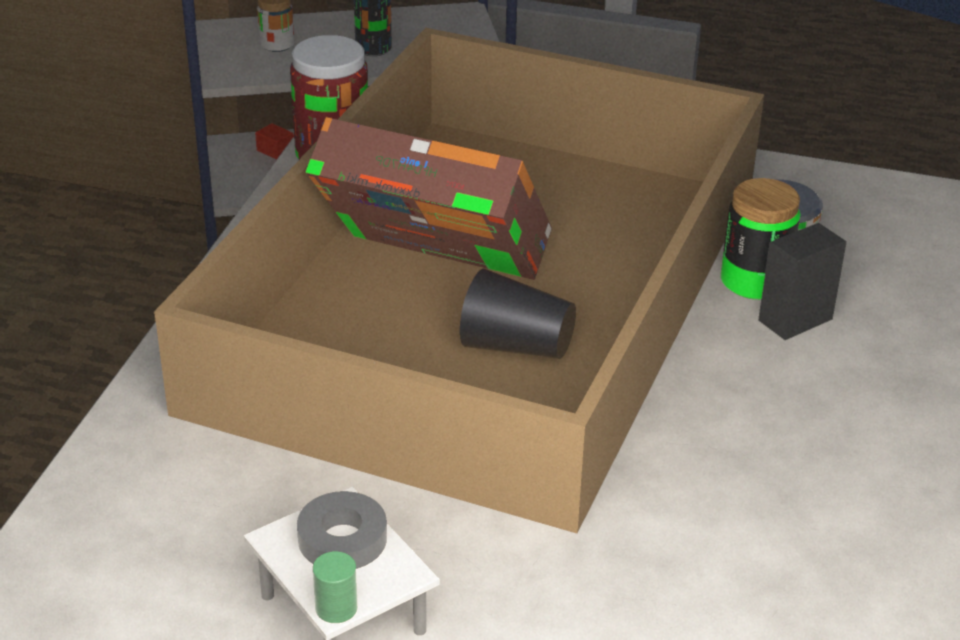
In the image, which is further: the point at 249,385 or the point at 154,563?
the point at 249,385

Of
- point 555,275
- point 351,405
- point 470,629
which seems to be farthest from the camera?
point 555,275

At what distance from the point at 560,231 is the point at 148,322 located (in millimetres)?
1533

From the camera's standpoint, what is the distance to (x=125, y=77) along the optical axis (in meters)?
3.284

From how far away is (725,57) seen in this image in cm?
400.3

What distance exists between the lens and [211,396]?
1.462 metres

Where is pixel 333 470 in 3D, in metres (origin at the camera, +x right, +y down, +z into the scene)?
(-0.130, 0.134, 1.443)

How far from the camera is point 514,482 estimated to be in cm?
137.7

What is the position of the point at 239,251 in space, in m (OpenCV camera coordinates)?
(-0.227, -0.065, 1.529)

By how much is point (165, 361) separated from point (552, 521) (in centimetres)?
37.7

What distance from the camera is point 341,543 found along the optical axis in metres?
1.252

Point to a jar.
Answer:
(754, 231)

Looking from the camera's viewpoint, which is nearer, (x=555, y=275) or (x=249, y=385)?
(x=249, y=385)

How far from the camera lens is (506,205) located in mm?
1524

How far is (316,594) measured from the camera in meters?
1.202

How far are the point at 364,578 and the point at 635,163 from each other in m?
0.763

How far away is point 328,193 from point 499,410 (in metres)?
0.386

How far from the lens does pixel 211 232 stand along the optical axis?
9.709ft
